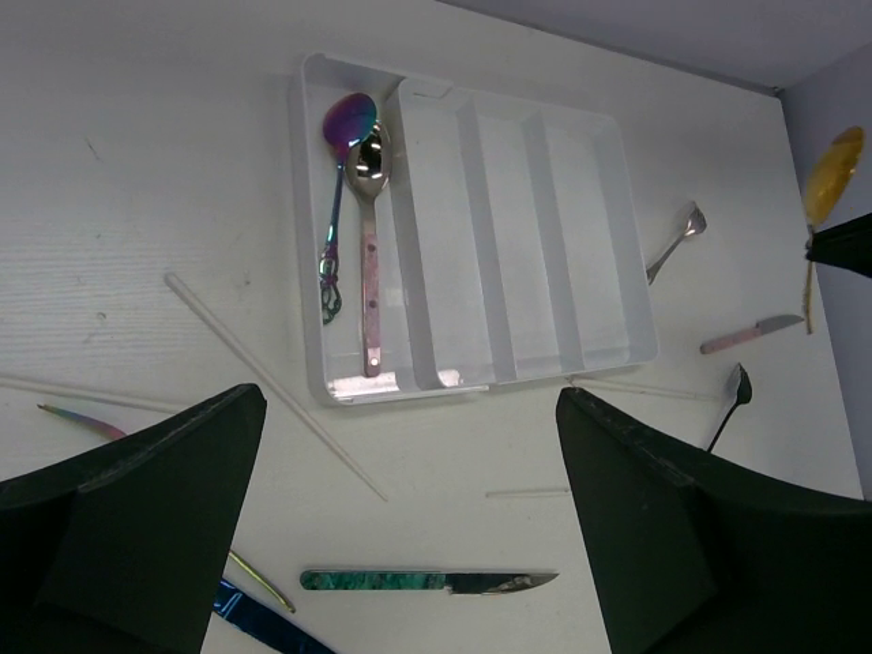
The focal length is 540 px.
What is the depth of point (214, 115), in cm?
39.7
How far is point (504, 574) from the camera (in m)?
0.453
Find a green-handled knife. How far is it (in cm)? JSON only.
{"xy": [314, 579], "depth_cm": 37.4}
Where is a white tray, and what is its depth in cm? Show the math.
Location: (512, 279)
Endpoints: (459, 89), (484, 386)
Size in the image = √((484 − 459)² + (386 − 89)²) = 298 px
Physical size ≈ 26.9 cm
Depth = focal length × physical size ÷ size in the image = 540 × 26.9 ÷ 298 = 48.7 cm
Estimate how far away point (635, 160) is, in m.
0.620
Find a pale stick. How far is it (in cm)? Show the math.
Location: (170, 278)
Endpoints: (166, 275), (387, 500)
Size in the image = √((387 − 166)² + (500 − 275)²) = 315 px
Physical size ≈ 23.1 cm
Depth = focal length × physical size ÷ size in the image = 540 × 23.1 ÷ 315 = 39.6 cm
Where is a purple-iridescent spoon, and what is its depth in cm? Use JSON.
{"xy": [349, 121], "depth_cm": 41.9}
